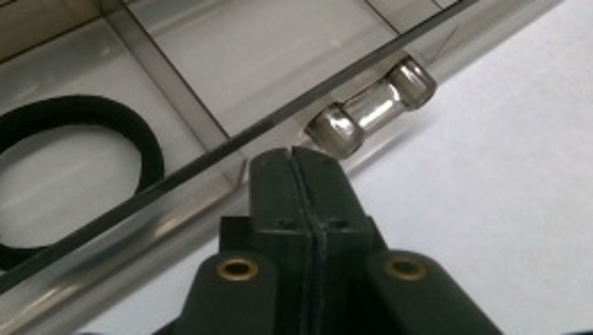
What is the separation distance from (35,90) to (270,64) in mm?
66

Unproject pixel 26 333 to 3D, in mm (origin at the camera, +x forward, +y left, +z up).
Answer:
(100, 58, -36)

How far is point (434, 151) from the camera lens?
141 mm

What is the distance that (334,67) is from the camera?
0.147m

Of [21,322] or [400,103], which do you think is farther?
[400,103]

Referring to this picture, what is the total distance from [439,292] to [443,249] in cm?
6.7

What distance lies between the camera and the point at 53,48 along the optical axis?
0.433 feet

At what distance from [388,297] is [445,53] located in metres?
0.114

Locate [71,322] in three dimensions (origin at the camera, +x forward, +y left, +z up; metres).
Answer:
(0.103, 0.049, -0.034)

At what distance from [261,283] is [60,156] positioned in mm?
80

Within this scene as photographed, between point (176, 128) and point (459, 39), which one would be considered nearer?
point (176, 128)

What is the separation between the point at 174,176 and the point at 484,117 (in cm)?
9.8

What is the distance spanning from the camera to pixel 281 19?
0.152m

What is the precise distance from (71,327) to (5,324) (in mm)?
15

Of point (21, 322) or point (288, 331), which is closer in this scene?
point (288, 331)

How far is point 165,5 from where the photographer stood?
14.6 centimetres

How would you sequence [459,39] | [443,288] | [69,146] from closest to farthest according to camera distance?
[443,288], [69,146], [459,39]

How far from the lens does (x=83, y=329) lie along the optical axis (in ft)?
0.338

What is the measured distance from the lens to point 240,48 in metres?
0.144

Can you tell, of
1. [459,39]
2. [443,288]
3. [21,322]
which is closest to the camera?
[443,288]

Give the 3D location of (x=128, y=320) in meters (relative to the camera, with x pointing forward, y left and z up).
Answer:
(0.106, 0.037, -0.034)

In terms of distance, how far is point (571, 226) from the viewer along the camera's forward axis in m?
0.138

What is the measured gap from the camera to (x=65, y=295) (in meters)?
0.100
